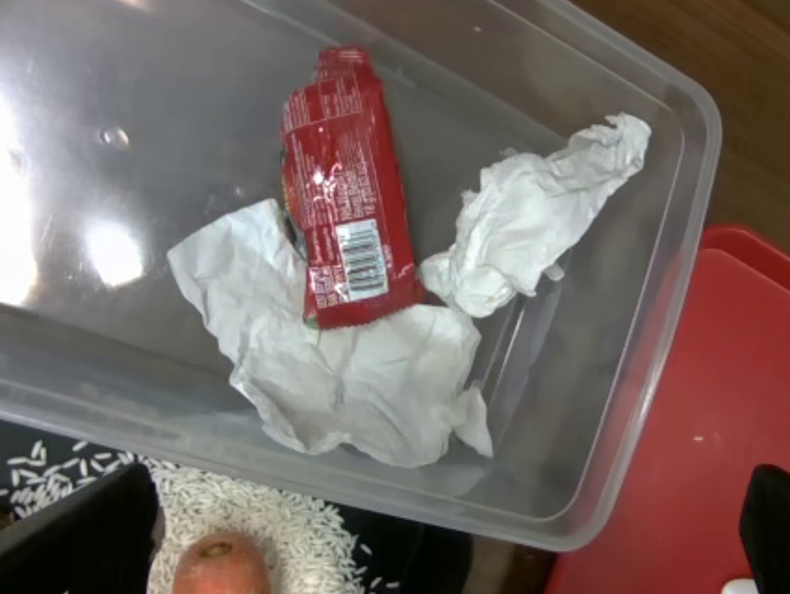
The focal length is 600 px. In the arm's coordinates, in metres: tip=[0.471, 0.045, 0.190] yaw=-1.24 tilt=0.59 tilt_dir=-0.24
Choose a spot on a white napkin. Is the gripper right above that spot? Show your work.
White napkin: pixel (356, 385)
Going straight down, the gripper lands at: (317, 377)
Offset right in the picture: about 0.018 m
Offset up in the picture: about -0.005 m
Picture right, in the arm's axes = (cos(yaw), sin(yaw)) = (cos(-1.24), sin(-1.24)) = (0.325, -0.946)
Picture up, in the arm's axes = (-sin(yaw), cos(yaw)) = (0.946, 0.325)
Move = offset right * picture right + offset up * picture up = 0.018 * (0.325, -0.946) + (-0.005) * (0.946, 0.325) = (0.001, -0.019) m
Goal = tip + move = (0.471, 0.045) + (0.001, -0.019) = (0.472, 0.026) m
Length of the move = sqrt(0.001^2 + (-0.019)^2) = 0.019 m
Lined up (within 0.02 m)? 0.019 < 0.02, so yes
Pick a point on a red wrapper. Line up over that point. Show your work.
Red wrapper: pixel (340, 177)
Going straight down, the gripper lands at: (317, 377)
Offset right in the picture: about 0.008 m
Offset up in the picture: about 0.082 m
Picture right, in the arm's axes = (cos(yaw), sin(yaw)) = (cos(-1.24), sin(-1.24)) = (0.325, -0.946)
Picture up, in the arm's axes = (-sin(yaw), cos(yaw)) = (0.946, 0.325)
Move = offset right * picture right + offset up * picture up = 0.008 * (0.325, -0.946) + 0.082 * (0.946, 0.325) = (0.080, 0.019) m
Goal = tip + move = (0.471, 0.045) + (0.080, 0.019) = (0.551, 0.064) m
Length of the move = sqrt(0.080^2 + 0.019^2) = 0.082 m
Lined up already (within 0.02 m)? 0.082 >= 0.02, so no
